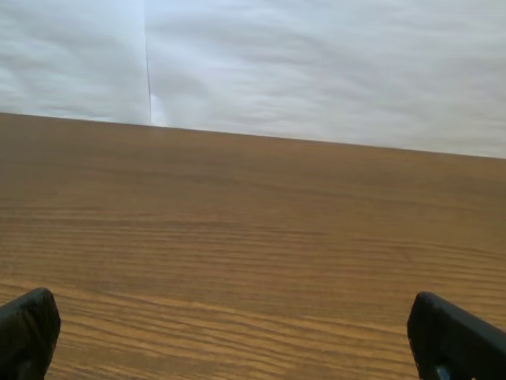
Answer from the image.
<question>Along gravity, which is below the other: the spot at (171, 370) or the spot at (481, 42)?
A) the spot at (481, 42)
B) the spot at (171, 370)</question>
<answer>B) the spot at (171, 370)</answer>
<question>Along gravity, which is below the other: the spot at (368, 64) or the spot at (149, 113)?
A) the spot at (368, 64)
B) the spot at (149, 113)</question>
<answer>B) the spot at (149, 113)</answer>
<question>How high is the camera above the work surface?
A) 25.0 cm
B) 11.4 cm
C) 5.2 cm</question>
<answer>A) 25.0 cm</answer>
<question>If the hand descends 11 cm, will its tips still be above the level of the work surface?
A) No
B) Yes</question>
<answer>B) Yes</answer>
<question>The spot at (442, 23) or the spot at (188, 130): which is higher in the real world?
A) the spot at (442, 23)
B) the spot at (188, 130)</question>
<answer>A) the spot at (442, 23)</answer>
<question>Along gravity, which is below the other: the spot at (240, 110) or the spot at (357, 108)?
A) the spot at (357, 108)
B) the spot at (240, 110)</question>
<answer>B) the spot at (240, 110)</answer>
